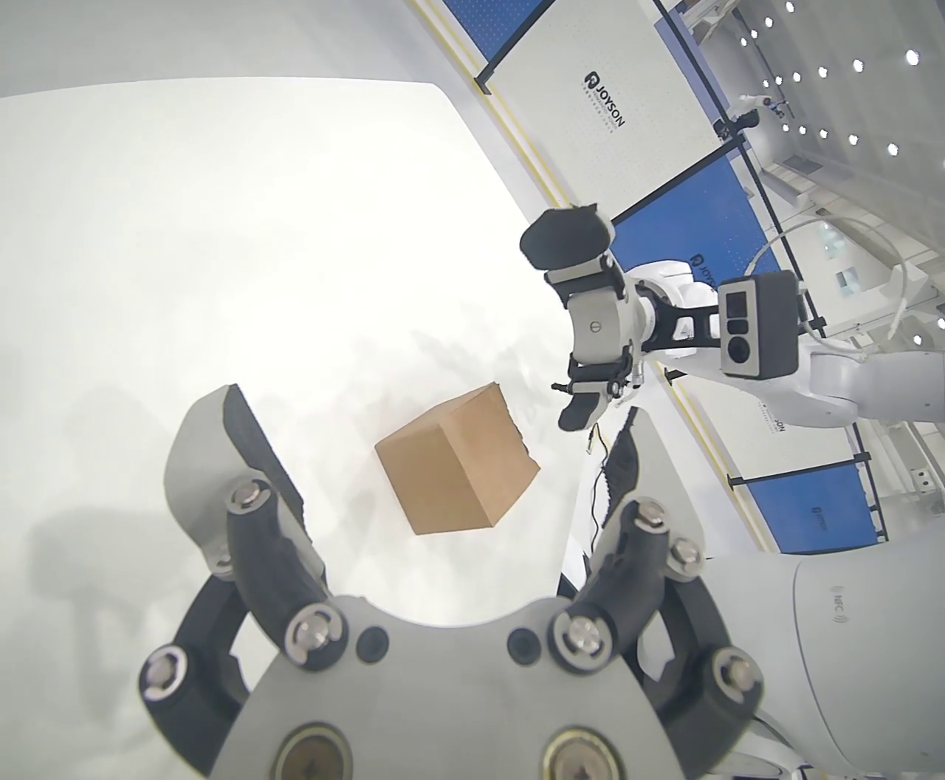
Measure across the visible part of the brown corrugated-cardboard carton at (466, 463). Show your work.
Actual size ≈ 10.8 cm
Edges: (398, 498), (521, 437)
Size in the image = √((521 - 398)² + (498 - 437)²) = 137 px
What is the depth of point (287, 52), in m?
1.305
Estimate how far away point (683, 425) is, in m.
3.167
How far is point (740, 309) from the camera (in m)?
0.219
